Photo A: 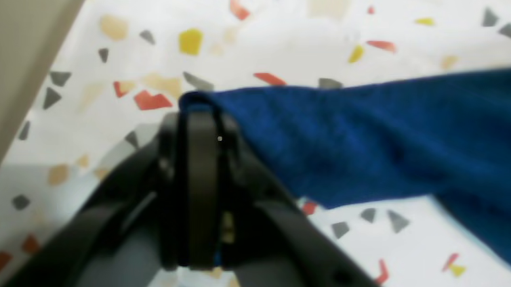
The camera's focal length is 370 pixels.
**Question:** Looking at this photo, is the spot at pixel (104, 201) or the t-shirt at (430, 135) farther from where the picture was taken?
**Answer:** The t-shirt at (430, 135) is more distant.

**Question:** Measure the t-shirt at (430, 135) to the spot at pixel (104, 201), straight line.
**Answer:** Straight line: 13.0 cm.

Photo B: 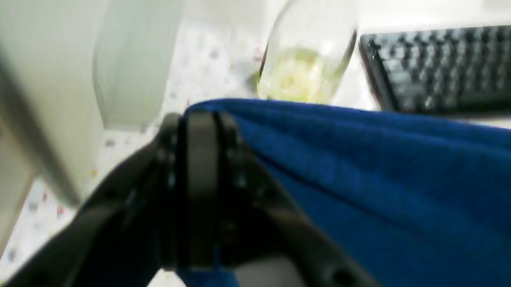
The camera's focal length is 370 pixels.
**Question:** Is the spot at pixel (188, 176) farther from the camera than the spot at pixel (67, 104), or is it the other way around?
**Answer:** The spot at pixel (67, 104) lies farther out.

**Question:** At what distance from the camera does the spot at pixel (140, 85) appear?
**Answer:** About 44.7 cm from the camera.

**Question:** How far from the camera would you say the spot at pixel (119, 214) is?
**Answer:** Maybe 7.6 cm.

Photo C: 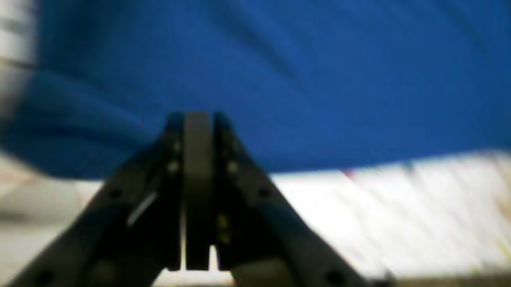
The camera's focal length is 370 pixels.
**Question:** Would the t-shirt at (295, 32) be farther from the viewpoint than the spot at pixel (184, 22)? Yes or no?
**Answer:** yes

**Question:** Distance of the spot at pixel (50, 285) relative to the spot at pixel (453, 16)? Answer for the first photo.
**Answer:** My estimate is 18.9 cm.

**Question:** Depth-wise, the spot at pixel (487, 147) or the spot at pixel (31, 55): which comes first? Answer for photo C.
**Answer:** That's the spot at pixel (31, 55).

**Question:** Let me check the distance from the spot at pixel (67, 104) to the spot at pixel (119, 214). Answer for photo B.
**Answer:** My estimate is 25.2 cm.

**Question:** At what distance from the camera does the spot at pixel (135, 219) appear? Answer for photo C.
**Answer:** Its depth is about 7.9 cm.

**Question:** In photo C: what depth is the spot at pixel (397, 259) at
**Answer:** I'd say 29.5 cm.

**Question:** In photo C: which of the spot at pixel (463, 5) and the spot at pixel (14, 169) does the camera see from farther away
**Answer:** That would be the spot at pixel (463, 5).

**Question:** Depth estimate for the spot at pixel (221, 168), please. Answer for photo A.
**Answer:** I'd say 10.2 cm.

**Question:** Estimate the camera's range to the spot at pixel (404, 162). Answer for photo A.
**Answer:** Looks like 15.7 cm.

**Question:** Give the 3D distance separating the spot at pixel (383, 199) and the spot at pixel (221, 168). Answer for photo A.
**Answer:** It comes to 9.3 cm.

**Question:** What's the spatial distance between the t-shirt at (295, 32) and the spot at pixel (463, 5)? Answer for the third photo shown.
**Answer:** Around 17.0 cm, point to point.

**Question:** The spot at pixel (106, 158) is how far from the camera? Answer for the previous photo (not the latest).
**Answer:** 38.1 cm or so.

